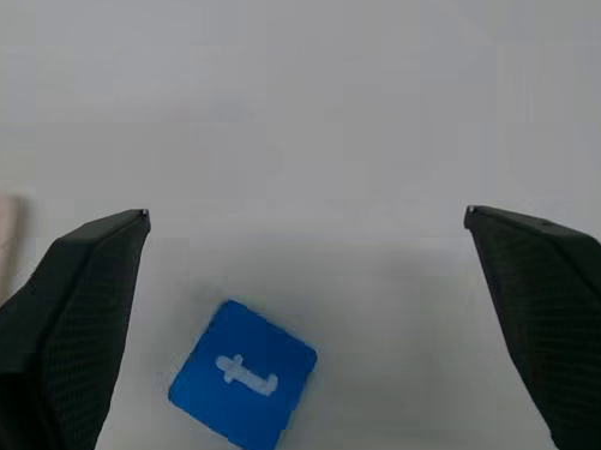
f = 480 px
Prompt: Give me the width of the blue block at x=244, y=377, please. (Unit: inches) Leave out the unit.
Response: 1.2

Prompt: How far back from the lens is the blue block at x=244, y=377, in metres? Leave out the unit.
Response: 0.124

